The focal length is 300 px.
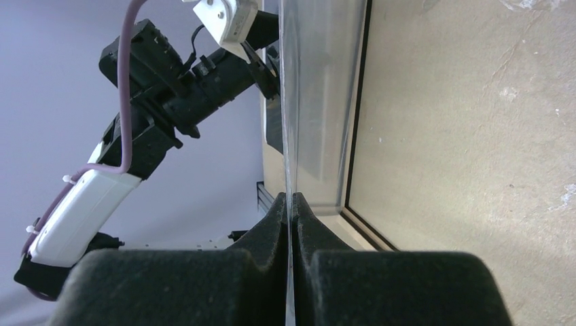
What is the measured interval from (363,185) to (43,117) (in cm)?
69.2

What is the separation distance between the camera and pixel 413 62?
0.291 m

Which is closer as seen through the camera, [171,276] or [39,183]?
[171,276]

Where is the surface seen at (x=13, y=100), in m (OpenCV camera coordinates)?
(-0.581, -0.141, 0.605)

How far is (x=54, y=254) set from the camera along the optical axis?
0.379m

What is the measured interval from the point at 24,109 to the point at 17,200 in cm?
20.8

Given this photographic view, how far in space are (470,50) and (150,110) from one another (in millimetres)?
321

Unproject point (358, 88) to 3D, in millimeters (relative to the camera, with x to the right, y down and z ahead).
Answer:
(84, -102, 378)

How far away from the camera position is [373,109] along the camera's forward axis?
35.7 cm

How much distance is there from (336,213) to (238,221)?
50.4 cm

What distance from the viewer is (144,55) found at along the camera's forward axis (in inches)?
11.53

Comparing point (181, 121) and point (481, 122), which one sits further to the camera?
point (181, 121)

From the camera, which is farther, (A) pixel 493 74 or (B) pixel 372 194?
(B) pixel 372 194

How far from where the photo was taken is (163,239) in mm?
817

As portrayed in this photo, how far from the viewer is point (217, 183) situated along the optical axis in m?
0.831

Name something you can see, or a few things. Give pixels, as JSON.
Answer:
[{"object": "thin clear pane", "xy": [320, 101]}]

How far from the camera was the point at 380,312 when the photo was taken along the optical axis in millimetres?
30

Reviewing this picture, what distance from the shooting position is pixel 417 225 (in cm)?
31.6
